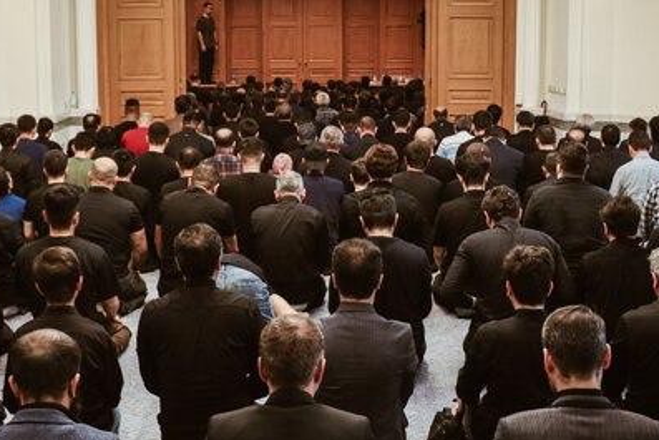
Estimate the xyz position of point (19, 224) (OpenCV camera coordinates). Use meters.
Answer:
(-2.12, 0.03, 7.57)

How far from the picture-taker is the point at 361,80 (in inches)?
784

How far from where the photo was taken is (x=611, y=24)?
13.0 meters

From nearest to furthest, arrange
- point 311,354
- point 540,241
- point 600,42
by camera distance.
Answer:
point 311,354
point 540,241
point 600,42

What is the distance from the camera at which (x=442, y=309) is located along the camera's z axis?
8188 mm

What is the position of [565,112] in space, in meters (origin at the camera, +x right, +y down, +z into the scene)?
(2.81, -1.29, 13.39)

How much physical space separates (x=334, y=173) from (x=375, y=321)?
464 centimetres

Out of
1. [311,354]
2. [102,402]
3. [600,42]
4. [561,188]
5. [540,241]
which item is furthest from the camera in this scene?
[600,42]

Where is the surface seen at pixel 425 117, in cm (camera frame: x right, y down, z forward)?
(127, -136, 1474)

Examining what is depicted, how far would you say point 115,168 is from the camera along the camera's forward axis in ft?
24.4

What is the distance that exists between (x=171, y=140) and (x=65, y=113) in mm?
4122

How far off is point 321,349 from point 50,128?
7550mm

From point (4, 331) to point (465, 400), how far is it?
9.96ft

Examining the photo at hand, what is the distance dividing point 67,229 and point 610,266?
2.80m

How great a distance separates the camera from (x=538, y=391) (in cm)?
464

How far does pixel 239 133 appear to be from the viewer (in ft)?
32.7

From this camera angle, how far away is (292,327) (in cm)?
324

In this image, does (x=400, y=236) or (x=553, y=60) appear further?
(x=553, y=60)

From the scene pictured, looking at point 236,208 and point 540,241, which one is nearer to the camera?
point 540,241

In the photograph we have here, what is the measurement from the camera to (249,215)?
829 centimetres

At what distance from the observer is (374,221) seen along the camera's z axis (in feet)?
18.7

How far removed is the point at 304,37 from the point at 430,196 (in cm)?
1327

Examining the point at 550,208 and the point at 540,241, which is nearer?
the point at 540,241
